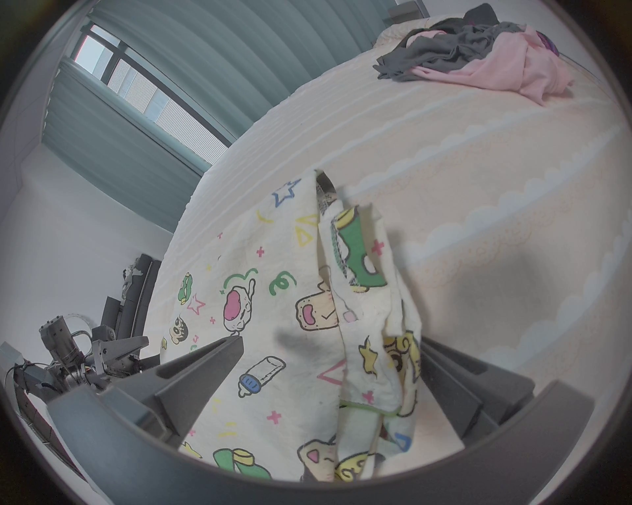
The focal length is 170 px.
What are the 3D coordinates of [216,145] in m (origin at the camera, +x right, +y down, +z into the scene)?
(-0.918, -1.004, 1.286)

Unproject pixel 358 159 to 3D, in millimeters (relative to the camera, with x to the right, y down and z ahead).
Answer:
(44, -96, 160)

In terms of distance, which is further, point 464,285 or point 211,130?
point 211,130

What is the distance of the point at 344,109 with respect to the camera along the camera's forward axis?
24.3 centimetres

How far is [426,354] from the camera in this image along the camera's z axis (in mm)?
61

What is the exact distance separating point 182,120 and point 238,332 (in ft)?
6.127

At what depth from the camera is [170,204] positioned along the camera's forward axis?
1570 mm

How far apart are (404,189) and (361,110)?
0.629ft

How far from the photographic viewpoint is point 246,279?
0.400 ft

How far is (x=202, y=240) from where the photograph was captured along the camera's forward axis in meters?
0.337

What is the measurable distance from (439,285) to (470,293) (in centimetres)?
1.7

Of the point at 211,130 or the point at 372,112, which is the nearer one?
the point at 372,112

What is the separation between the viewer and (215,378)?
0.204ft

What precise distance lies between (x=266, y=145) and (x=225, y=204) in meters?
0.193

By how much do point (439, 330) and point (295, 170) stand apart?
234 millimetres

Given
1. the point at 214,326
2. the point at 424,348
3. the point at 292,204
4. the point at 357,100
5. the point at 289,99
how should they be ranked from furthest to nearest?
the point at 289,99 → the point at 357,100 → the point at 214,326 → the point at 292,204 → the point at 424,348

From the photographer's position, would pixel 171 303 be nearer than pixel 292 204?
No

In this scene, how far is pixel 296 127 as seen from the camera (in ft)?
1.077

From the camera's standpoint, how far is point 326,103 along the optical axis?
1.047 ft

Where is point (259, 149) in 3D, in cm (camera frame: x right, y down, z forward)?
(-15.5, -28.8, 41.7)

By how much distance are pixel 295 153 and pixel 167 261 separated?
68.5 cm

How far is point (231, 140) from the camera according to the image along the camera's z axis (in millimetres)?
1275

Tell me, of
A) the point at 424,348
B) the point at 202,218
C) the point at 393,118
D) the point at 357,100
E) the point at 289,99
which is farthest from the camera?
the point at 289,99
